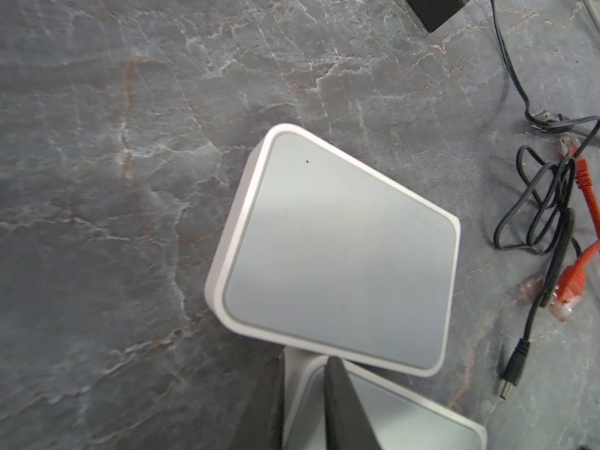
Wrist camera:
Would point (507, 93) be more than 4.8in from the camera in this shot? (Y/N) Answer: Y.
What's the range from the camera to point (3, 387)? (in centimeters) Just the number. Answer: 8.1
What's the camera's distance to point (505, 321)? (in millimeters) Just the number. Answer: 183
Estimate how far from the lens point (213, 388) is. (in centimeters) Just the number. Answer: 10.4
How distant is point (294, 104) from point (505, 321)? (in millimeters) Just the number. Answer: 181
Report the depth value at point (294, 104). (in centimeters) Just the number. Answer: 12.8
